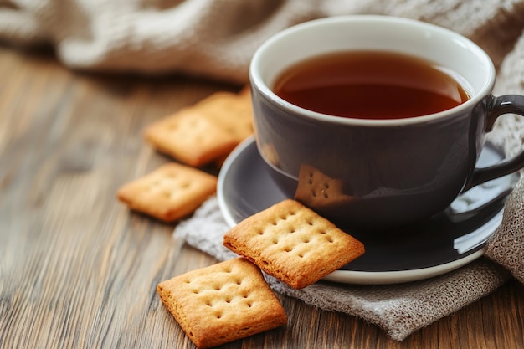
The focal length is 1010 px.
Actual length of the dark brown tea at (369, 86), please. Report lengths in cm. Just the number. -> 8.4
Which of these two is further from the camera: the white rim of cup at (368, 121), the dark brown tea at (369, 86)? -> dark brown tea
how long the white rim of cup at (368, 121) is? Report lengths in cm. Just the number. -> 9.9
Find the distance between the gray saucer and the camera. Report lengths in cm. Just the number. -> 41.9
